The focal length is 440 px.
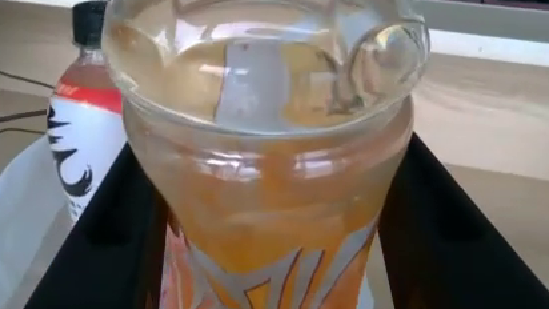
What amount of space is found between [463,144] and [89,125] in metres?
0.43

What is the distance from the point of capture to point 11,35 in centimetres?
53.8

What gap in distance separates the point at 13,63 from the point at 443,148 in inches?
22.00

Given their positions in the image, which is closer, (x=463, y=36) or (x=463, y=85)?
(x=463, y=36)

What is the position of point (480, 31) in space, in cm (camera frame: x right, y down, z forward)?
(16.7, -10.1, 36.7)

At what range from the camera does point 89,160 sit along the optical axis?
190 mm

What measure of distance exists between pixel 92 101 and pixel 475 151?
44.6 cm

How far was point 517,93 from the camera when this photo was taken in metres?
0.47

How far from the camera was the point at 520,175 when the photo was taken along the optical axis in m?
0.52

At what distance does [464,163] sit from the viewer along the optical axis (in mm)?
520

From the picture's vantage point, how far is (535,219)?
0.45 m

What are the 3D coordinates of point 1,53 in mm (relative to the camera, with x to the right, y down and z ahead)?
(-371, -136, 553)

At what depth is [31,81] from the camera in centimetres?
56.0

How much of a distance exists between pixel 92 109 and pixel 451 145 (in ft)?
1.41

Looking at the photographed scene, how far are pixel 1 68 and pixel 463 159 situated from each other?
601 millimetres

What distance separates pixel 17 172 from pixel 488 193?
0.44 metres

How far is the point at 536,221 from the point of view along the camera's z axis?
44.5cm

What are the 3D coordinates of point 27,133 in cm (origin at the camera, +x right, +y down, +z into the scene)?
(-29.1, -2.4, 48.7)

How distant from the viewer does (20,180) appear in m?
0.24
